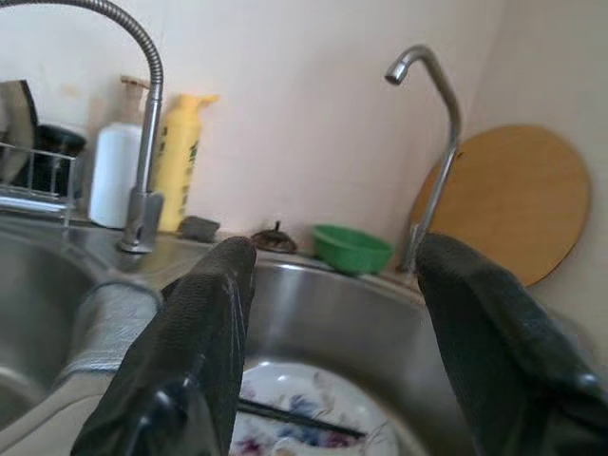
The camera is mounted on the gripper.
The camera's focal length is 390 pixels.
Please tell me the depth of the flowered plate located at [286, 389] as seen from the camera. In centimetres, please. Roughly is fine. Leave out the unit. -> 48
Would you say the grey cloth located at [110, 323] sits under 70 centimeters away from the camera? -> yes
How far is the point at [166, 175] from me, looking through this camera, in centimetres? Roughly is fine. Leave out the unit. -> 51
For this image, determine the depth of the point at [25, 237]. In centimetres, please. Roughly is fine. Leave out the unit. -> 42
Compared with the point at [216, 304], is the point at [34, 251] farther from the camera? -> yes
